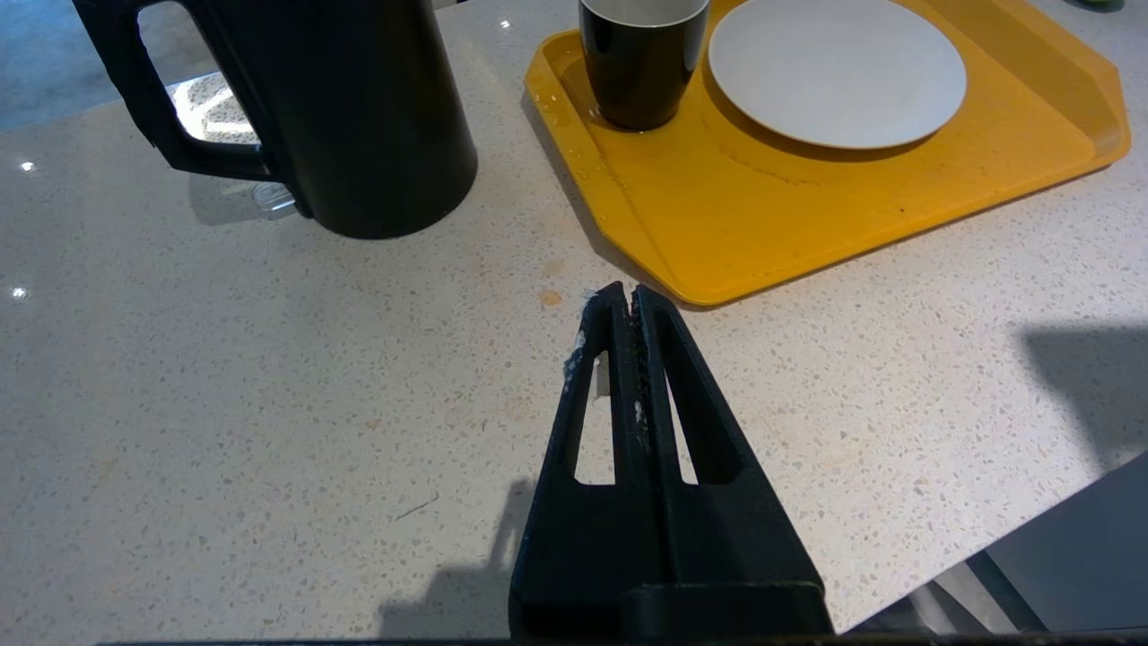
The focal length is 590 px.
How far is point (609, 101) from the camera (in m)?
0.436
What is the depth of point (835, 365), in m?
0.356
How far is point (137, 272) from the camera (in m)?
0.409
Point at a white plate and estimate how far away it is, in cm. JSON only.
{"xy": [839, 70], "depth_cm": 47.5}
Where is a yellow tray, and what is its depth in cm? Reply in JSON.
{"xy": [735, 207], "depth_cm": 41.9}
